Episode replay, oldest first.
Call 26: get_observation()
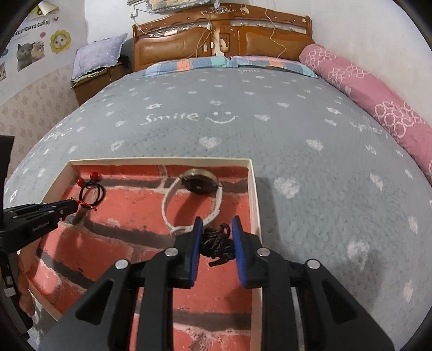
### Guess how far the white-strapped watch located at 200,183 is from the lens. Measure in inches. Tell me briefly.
About 7.3 inches.

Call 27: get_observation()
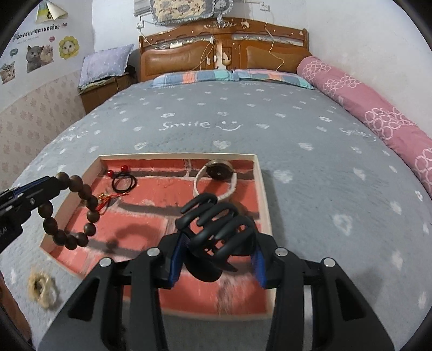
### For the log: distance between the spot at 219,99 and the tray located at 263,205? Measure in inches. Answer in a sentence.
I get 24.1 inches.

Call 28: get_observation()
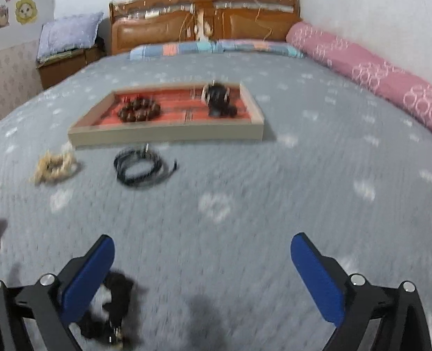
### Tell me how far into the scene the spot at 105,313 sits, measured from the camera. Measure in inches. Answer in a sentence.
The depth is 5.0 inches.

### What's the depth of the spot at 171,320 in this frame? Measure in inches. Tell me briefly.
5.0 inches, roughly.

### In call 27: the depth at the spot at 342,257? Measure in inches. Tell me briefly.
About 6.1 inches.

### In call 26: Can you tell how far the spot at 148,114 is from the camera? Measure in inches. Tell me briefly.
16.5 inches, roughly.

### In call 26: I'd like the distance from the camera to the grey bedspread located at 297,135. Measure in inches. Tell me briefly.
12.1 inches.

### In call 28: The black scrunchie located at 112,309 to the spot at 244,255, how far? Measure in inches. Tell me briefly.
Roughly 4.6 inches.

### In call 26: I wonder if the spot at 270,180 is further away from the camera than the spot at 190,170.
yes

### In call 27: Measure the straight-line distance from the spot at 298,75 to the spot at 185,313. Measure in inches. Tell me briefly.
Roughly 63.4 inches in a straight line.

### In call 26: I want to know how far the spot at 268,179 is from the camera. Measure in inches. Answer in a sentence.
The depth is 8.9 inches.

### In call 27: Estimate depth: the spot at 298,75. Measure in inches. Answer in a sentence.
It's roughly 44.4 inches from the lens.

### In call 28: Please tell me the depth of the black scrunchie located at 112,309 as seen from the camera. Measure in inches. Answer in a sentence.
The depth is 4.5 inches.

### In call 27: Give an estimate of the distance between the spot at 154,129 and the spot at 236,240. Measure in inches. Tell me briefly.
18.2 inches

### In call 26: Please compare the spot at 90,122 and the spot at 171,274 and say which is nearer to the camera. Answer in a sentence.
Pretty sure it's the spot at 171,274.

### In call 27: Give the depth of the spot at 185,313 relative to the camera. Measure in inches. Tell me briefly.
Approximately 4.3 inches.

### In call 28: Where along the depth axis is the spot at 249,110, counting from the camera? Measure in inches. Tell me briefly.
16.0 inches or so.

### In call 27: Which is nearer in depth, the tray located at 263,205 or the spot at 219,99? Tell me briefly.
The tray located at 263,205, by the look of it.

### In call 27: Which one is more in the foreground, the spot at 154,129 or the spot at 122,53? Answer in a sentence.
The spot at 154,129 is in front.

